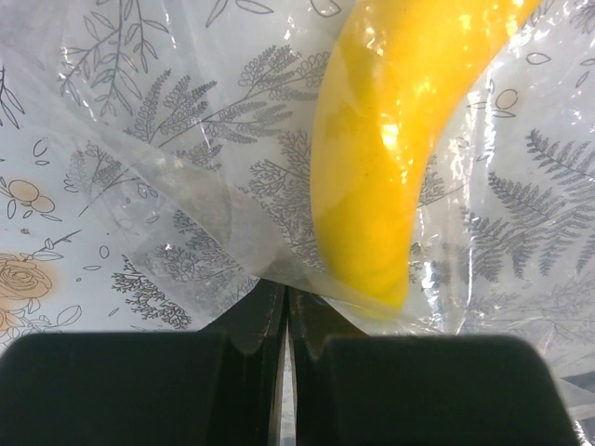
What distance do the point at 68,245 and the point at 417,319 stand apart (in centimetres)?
17.7

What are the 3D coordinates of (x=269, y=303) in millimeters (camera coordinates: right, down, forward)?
(-6, 20, 97)

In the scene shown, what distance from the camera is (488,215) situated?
15.8cm

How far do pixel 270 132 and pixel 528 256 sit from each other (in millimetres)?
142

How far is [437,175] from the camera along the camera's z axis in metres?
0.142

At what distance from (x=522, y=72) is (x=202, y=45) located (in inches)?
4.06

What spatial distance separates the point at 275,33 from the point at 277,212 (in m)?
0.066

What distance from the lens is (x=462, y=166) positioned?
14.0 centimetres

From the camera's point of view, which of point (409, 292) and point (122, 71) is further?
point (409, 292)

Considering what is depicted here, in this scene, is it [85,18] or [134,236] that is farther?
[134,236]

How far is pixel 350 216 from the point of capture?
0.392 feet

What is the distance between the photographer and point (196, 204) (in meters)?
0.143

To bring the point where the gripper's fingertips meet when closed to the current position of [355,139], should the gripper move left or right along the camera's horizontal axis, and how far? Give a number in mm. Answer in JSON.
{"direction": "right", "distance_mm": 21}

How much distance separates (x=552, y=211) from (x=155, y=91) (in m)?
0.168

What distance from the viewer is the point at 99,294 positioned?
6.76 inches

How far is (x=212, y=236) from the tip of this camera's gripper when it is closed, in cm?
3.5

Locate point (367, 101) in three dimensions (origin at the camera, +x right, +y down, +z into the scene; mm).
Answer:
(22, -35, 102)

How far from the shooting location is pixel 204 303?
0.595 feet

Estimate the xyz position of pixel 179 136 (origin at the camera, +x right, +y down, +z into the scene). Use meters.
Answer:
(-0.038, -0.031, 0.124)

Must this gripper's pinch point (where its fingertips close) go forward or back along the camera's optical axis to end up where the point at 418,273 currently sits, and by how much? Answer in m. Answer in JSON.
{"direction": "forward", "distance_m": 0.029}

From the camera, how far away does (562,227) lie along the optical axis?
16.6cm

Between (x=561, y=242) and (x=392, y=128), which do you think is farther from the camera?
(x=561, y=242)

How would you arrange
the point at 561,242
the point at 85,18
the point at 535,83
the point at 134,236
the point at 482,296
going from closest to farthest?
the point at 85,18 < the point at 535,83 < the point at 134,236 < the point at 561,242 < the point at 482,296

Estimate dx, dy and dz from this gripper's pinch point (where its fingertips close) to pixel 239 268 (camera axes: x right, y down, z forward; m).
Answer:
(-0.022, 0.001, 0.018)

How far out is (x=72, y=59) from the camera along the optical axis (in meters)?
0.106

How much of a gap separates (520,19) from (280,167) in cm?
8.4

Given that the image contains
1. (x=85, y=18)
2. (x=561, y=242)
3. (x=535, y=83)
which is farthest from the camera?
(x=561, y=242)
